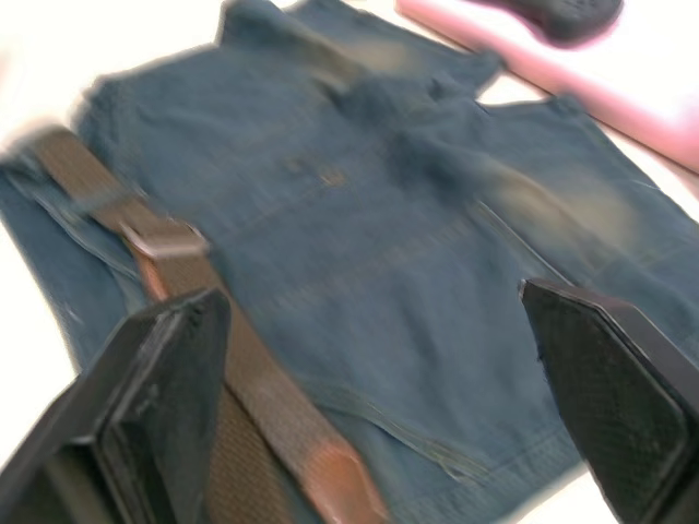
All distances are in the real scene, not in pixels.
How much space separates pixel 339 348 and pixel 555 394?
14.2 cm

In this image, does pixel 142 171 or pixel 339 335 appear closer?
pixel 339 335

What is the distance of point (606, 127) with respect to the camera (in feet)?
1.12

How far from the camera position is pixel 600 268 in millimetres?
249

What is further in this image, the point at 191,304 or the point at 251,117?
the point at 251,117

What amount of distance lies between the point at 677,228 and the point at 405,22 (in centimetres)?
31.1

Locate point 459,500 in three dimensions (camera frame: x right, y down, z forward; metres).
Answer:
(0.048, 0.103, 0.182)

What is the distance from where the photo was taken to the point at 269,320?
0.746 feet

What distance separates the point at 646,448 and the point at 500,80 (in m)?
0.37

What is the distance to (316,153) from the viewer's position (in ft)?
1.00

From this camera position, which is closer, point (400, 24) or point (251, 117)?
point (251, 117)

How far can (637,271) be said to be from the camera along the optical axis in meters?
0.25

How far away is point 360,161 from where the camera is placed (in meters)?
0.30

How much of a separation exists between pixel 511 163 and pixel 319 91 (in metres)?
0.16

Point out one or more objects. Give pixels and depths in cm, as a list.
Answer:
- belt (164,262): 23.1 cm

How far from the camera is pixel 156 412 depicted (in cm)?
6.3

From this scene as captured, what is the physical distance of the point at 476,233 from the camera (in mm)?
266

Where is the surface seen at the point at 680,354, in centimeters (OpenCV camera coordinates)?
(4.9, 1.4, 6.2)
